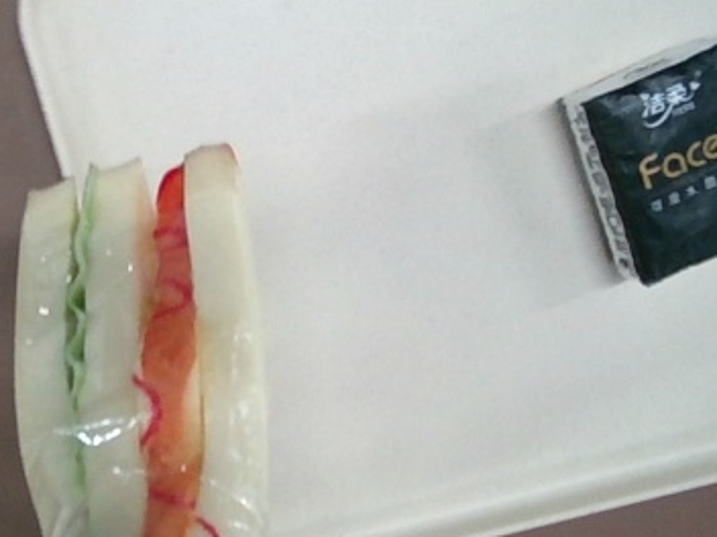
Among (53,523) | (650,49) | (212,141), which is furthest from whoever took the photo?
(650,49)

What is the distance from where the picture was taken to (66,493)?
128 mm

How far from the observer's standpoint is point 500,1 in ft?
0.984

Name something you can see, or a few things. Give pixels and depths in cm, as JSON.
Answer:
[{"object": "sandwich", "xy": [141, 407], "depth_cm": 13.3}]

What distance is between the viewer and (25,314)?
0.144 metres

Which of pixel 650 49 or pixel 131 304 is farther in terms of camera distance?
pixel 650 49

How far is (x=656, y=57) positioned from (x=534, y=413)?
0.476 feet

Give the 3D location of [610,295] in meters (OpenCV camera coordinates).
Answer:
(0.099, 0.011, 0.331)

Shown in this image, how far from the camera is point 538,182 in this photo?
317mm

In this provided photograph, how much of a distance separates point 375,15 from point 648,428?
20.3 centimetres

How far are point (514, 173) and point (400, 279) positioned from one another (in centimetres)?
5.9

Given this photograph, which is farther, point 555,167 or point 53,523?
point 555,167

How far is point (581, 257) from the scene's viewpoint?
326 millimetres

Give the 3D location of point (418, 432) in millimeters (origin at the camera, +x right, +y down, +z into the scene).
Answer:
(24, 67, 329)

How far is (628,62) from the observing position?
1.026 ft

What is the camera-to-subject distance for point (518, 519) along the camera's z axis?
0.345m

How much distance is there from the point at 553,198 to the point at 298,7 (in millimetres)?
122

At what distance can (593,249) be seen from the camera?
326 mm
